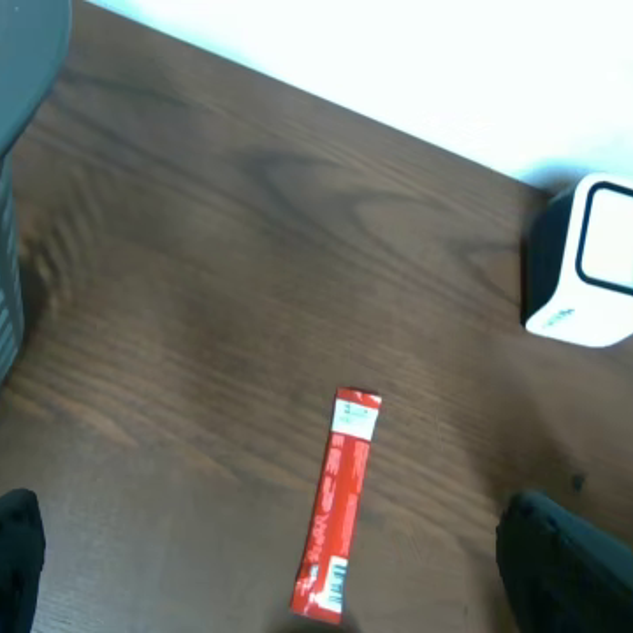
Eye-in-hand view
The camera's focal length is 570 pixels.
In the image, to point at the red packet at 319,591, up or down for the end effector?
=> down
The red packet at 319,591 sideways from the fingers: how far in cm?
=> right: 3.3 centimeters
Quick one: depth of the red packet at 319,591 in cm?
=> 37.9 centimeters
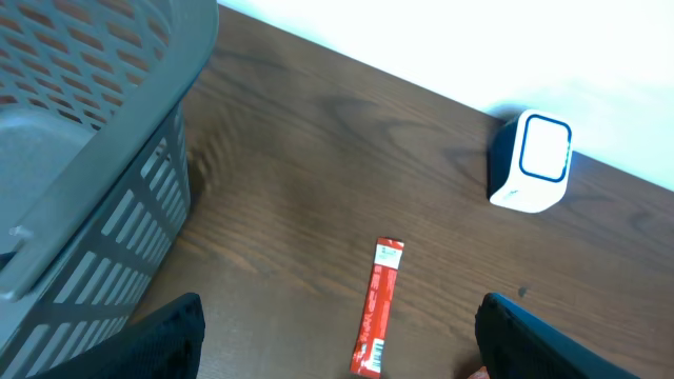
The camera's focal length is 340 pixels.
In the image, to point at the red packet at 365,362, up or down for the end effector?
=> down
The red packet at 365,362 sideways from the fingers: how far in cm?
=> right: 3.0 centimeters
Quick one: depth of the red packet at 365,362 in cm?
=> 37.7 centimeters
